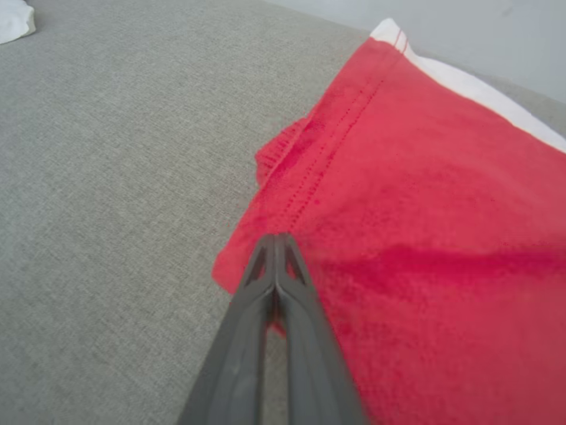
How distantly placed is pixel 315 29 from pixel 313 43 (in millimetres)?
25

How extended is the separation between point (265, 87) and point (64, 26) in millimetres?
208

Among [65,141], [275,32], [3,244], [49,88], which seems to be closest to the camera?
[3,244]

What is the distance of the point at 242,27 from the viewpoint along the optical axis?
0.827 feet

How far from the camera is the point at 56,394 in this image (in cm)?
11.4

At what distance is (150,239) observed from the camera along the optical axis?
144 millimetres

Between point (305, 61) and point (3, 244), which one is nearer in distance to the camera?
point (3, 244)

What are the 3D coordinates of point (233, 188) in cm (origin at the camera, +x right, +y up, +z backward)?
(-2.6, 1.3, -15.7)

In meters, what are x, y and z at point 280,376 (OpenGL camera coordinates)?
(-0.001, -0.064, -0.109)

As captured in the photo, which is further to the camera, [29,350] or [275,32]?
[275,32]

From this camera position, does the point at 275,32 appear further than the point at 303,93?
Yes

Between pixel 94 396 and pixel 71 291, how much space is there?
0.161ft

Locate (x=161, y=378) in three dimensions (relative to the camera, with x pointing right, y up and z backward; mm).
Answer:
(-50, -68, -114)

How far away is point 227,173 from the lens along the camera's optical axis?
16.3cm

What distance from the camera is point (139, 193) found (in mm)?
158

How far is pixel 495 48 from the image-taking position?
34.5cm

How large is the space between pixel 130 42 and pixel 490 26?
38.3 cm

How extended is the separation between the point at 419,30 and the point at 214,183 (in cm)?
37.4

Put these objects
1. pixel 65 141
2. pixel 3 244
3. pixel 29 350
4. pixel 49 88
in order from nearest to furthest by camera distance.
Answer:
pixel 29 350
pixel 3 244
pixel 65 141
pixel 49 88

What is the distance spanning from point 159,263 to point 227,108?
0.11 meters

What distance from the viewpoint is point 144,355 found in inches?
4.66

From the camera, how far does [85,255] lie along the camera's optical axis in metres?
0.14

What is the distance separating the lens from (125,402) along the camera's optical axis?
0.11 metres
